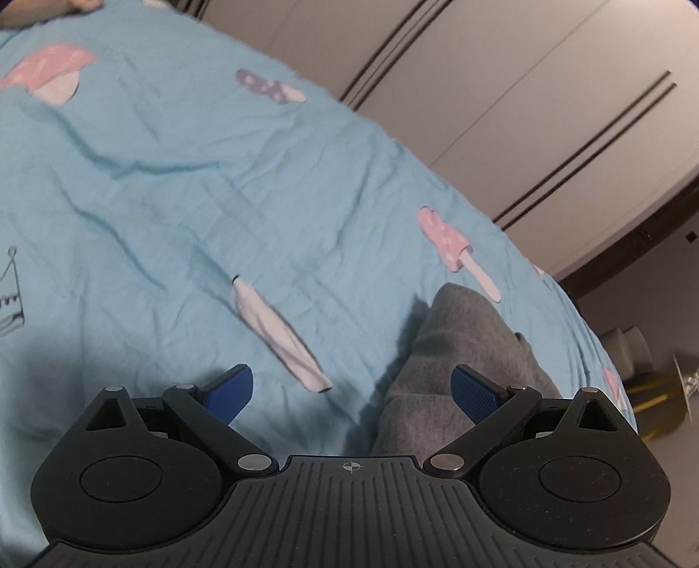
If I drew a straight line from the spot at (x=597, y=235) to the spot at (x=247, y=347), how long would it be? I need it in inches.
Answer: Approximately 69.0 inches
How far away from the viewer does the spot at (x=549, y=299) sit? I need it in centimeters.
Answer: Approximately 57.9 centimeters
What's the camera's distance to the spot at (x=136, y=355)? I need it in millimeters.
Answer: Approximately 144 millimeters
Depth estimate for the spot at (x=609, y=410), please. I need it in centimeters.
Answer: Approximately 6.9 centimeters
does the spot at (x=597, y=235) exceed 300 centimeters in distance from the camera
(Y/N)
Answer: N
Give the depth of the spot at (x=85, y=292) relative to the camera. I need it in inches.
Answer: Approximately 5.4 inches
